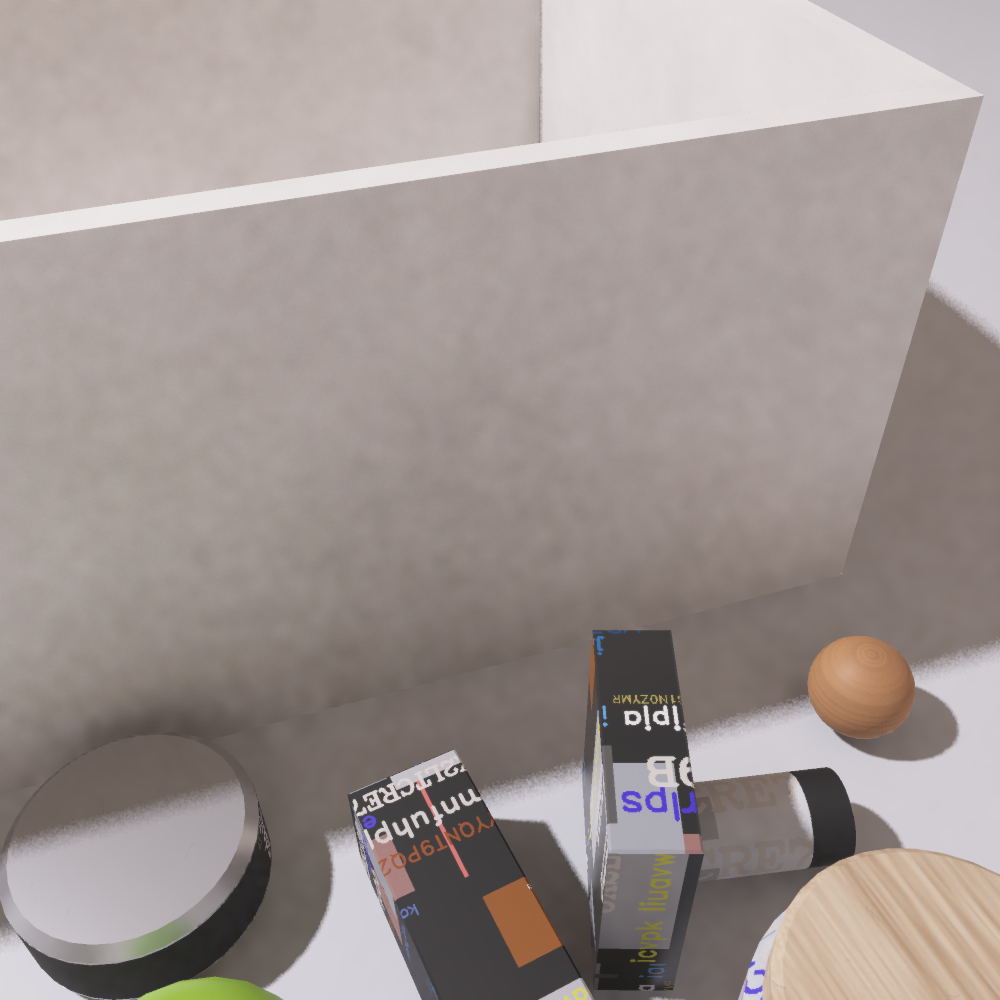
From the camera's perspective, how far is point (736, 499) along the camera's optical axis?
0.416 metres

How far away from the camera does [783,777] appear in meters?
0.358

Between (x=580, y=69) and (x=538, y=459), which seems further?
(x=580, y=69)

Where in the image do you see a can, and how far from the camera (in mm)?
(136, 865), 332 mm

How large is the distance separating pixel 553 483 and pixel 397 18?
39.3 cm

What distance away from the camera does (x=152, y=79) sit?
0.608 meters

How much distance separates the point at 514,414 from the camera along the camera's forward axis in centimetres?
35.1

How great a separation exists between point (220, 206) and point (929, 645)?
1.116 ft

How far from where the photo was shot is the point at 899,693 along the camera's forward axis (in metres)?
0.382

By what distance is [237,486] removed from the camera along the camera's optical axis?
33.4cm

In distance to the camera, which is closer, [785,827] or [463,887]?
[463,887]

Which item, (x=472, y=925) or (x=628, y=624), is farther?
(x=628, y=624)

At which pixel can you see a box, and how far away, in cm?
(638, 812), 28.5 cm

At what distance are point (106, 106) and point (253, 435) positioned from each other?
391 millimetres

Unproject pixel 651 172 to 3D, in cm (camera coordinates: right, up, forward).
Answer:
(4.6, 9.9, 30.7)

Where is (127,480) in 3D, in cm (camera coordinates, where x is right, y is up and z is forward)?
(-11.7, 0.6, 32.0)

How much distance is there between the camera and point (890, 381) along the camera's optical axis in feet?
1.310

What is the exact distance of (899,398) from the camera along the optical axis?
0.575m

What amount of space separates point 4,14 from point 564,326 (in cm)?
42.9
